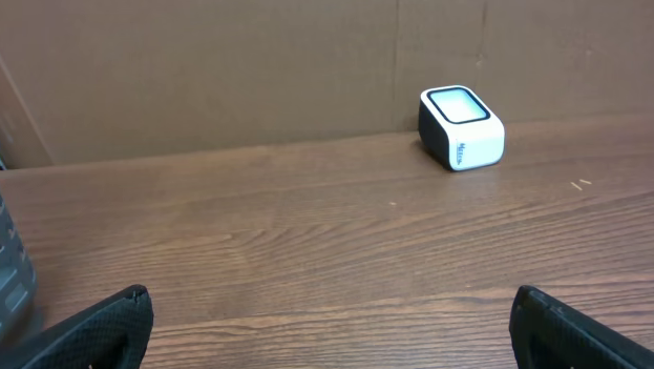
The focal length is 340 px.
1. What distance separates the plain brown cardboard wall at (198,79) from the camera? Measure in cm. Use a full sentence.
The estimated depth of the plain brown cardboard wall at (198,79) from the camera is 59 cm.
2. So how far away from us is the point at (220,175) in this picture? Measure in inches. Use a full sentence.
Relative to the camera, the point at (220,175) sits at a depth of 21 in.
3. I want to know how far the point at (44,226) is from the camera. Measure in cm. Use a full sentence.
The point at (44,226) has a depth from the camera of 44 cm.
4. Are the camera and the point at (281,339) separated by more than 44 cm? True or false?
false
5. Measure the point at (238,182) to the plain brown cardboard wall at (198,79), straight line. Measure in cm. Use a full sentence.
Measured in 3D, the distance from the point at (238,182) to the plain brown cardboard wall at (198,79) is 21 cm.
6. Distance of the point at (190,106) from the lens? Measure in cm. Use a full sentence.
The camera sees the point at (190,106) at a depth of 61 cm.
